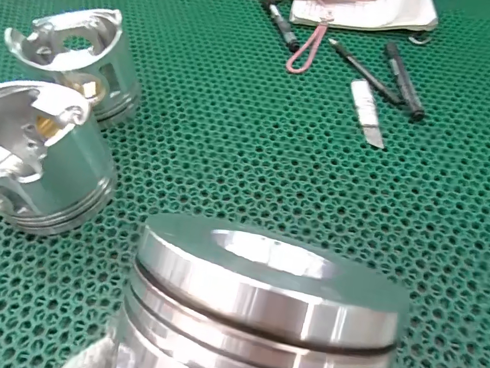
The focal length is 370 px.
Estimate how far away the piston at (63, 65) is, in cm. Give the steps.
Opposite edges: (71, 11), (102, 129)
True size parallel to the image plane ~ 13.8 cm
Size in pixels = sqrt((102 - 71)**2 + (129 - 11)**2) = 122 px
Distance from the camera = focal length * true size / size in pixels = 370 * 13.8 / 122 = 41.9 cm
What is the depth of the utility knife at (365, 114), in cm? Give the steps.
Opposite edges: (360, 79), (377, 147)
True size parallel to the image plane ~ 8.4 cm
Size in pixels = sqrt((377 - 360)**2 + (147 - 79)**2) = 70 px
Distance from the camera = focal length * true size / size in pixels = 370 * 8.4 / 70 = 44.4 cm
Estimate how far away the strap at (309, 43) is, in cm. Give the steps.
Opposite edges: (327, 24), (287, 71)
True size parallel to the image plane ~ 8.5 cm
Size in pixels = sqrt((327 - 287)**2 + (71 - 24)**2) = 62 px
Distance from the camera = focal length * true size / size in pixels = 370 * 8.5 / 62 = 50.7 cm
